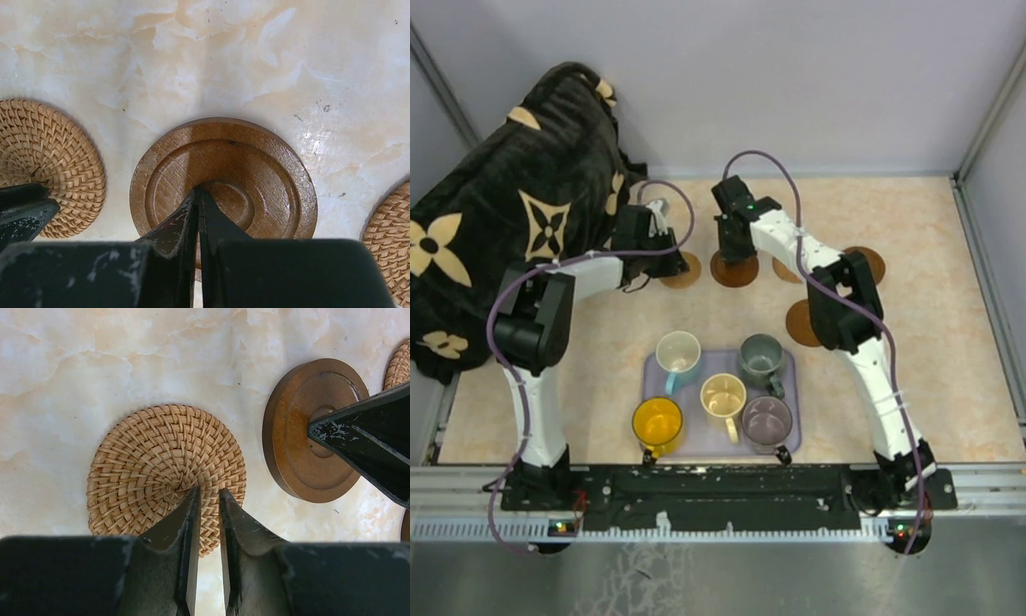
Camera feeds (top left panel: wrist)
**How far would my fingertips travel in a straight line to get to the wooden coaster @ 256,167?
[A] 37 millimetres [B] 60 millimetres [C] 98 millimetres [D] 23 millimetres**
A

